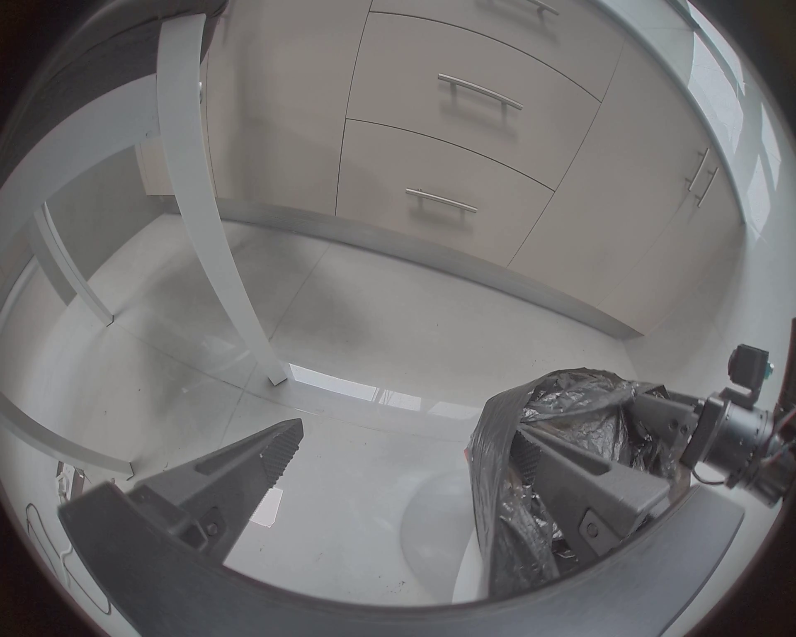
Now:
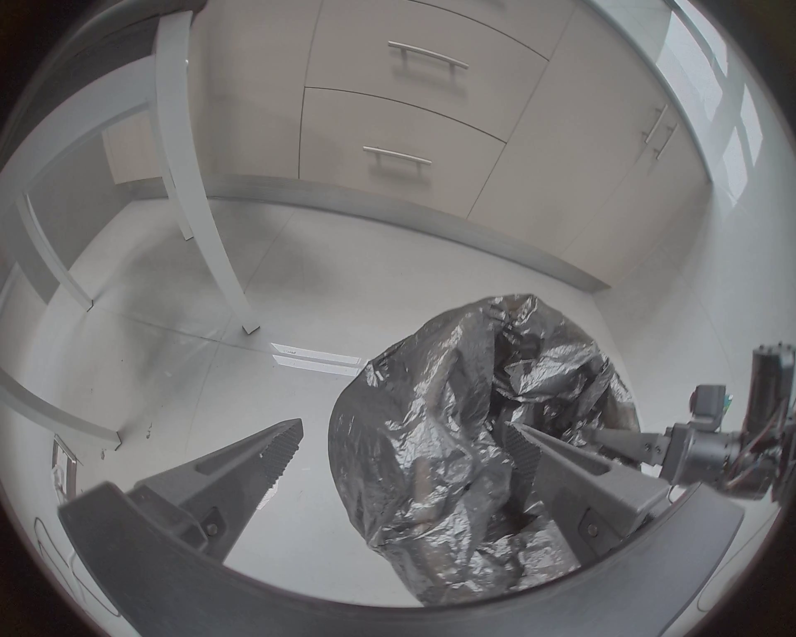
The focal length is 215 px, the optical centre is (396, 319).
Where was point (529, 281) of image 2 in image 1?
[563, 329]
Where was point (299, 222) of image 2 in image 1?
[333, 259]
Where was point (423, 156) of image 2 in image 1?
[467, 202]
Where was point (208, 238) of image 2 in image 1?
[237, 300]
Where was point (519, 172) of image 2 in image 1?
[564, 222]
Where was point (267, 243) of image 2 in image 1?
[298, 281]
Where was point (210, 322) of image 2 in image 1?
[234, 365]
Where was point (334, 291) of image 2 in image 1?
[367, 342]
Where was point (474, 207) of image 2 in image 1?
[515, 256]
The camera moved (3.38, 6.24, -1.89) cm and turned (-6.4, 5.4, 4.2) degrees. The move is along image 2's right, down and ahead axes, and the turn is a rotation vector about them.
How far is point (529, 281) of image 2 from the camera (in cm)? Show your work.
Match in image 1: (563, 329)
Lens distortion: too large to triangulate
Estimated depth ~ 67.5 cm
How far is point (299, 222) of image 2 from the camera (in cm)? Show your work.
Match in image 1: (333, 259)
Lens distortion: too large to triangulate
Estimated depth ~ 53.1 cm
